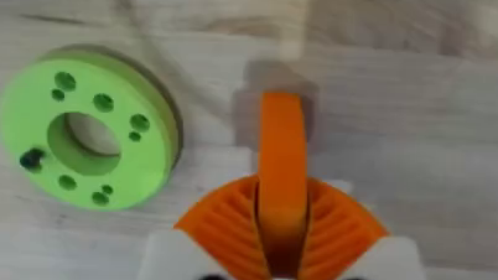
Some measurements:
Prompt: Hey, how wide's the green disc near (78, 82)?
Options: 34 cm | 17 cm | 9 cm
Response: 9 cm

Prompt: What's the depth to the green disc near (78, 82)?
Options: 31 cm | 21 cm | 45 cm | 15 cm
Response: 21 cm

